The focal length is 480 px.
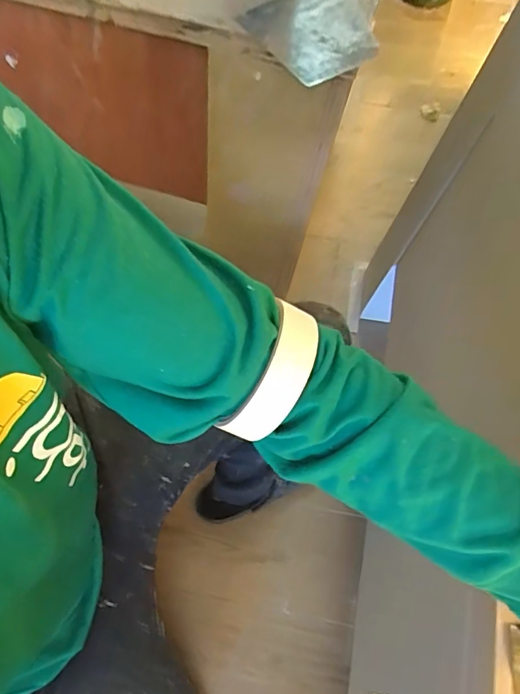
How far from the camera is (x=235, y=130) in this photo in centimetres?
55.6

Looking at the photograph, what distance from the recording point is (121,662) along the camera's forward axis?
53.0 centimetres

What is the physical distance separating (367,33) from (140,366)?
14.87 inches

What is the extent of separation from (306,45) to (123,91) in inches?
8.31

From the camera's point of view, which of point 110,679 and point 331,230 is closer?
point 110,679

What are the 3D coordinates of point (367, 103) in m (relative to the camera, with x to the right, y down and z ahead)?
(0.235, -0.546, 1.330)

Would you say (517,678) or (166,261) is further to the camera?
(517,678)

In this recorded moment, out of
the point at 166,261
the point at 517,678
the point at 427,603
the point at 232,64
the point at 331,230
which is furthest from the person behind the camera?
the point at 331,230

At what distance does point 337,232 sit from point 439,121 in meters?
0.396

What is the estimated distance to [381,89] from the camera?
135.1 centimetres

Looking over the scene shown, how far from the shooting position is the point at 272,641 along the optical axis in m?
0.789

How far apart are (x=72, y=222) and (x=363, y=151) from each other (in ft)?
3.860

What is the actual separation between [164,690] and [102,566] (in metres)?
0.213

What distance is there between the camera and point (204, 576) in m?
0.819

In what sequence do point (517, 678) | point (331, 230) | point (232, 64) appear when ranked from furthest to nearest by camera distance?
point (331, 230), point (232, 64), point (517, 678)

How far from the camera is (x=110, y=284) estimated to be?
0.227 metres

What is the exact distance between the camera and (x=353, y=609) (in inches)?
32.30

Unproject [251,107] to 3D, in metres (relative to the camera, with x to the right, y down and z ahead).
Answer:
(-0.017, -0.223, 0.532)

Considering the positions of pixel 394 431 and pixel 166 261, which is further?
pixel 394 431

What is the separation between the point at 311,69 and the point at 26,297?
35.6 centimetres

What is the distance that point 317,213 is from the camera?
1.218 meters

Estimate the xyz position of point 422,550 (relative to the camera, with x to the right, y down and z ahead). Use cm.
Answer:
(9.9, 13.2, 29.7)

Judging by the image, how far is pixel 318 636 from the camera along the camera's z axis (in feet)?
2.608
